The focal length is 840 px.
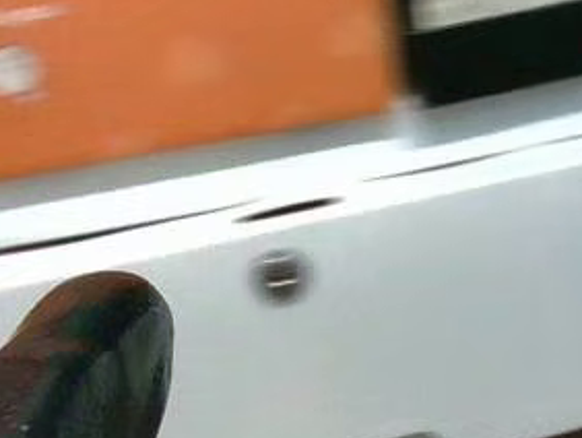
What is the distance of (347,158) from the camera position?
1.108 ft

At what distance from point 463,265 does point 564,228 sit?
1.75 inches

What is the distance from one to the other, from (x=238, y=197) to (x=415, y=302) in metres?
0.084

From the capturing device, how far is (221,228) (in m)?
0.331

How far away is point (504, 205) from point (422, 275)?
0.044 metres

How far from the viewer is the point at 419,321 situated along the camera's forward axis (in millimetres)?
348

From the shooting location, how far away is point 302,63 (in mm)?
311

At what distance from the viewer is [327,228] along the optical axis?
325 mm

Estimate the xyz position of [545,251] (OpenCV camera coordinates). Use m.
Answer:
(0.106, 0.013, 0.339)

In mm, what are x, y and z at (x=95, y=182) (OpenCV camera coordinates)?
(-74, -13, 336)

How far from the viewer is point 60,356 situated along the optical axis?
76 millimetres

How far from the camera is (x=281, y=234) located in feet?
1.064

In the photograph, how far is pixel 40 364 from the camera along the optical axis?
0.074 metres

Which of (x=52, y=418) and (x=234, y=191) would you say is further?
(x=234, y=191)

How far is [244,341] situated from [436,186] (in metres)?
0.100

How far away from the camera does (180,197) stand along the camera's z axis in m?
0.341

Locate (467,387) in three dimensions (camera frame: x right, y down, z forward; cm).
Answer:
(7.9, 7.6, 36.6)

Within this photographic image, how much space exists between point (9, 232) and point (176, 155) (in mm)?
74

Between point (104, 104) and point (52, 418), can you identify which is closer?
point (52, 418)

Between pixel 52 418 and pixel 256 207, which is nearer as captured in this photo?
pixel 52 418

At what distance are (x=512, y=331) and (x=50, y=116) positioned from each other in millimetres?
204
